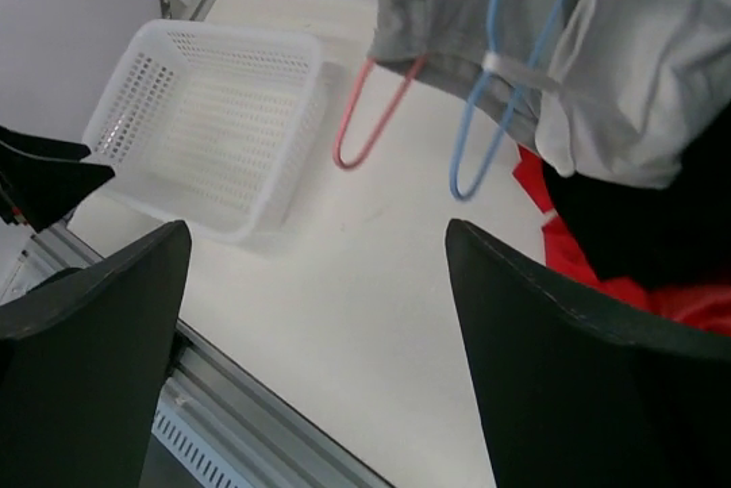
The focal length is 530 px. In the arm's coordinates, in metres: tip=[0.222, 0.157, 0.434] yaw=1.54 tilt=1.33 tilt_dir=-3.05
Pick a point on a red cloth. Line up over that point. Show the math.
Red cloth: pixel (707, 299)
Going straight down, the gripper lands at: (519, 352)
Offset right in the picture ≈ 0.147 m
Offset up in the picture ≈ 0.025 m
Picture right, in the arm's axes = (cos(yaw), sin(yaw)) = (cos(1.54), sin(1.54)) = (0.031, 1.000)
Picture up, in the arm's axes = (-sin(yaw), cos(yaw)) = (-1.000, 0.031)
Move = offset right * picture right + offset up * picture up = 0.147 * (0.031, 1.000) + 0.025 * (-1.000, 0.031) = (-0.020, 0.148) m
Goal = tip + move = (0.222, 0.157) + (-0.020, 0.148) = (0.202, 0.305) m
Length of the move = sqrt((-0.020)^2 + 0.148^2) = 0.149 m
Lined up before moving (within 0.02 m)? 0.149 >= 0.02, so no
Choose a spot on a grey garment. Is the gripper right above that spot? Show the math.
Grey garment: pixel (431, 8)
Going straight down, the gripper lands at: (519, 352)
Offset right in the picture ≈ 0.022 m, ignoring height (the point only appears left of the landing spot because of the viewpoint)
Offset up in the picture ≈ 0.142 m
Picture right, in the arm's axes = (cos(yaw), sin(yaw)) = (cos(1.54), sin(1.54)) = (0.031, 1.000)
Picture up, in the arm's axes = (-sin(yaw), cos(yaw)) = (-1.000, 0.031)
Move = offset right * picture right + offset up * picture up = 0.022 * (0.031, 1.000) + 0.142 * (-1.000, 0.031) = (-0.141, 0.026) m
Goal = tip + move = (0.222, 0.157) + (-0.141, 0.026) = (0.081, 0.183) m
Length of the move = sqrt((-0.141)^2 + 0.026^2) = 0.143 m
Lined up (within 0.02 m)? 0.143 >= 0.02, so no
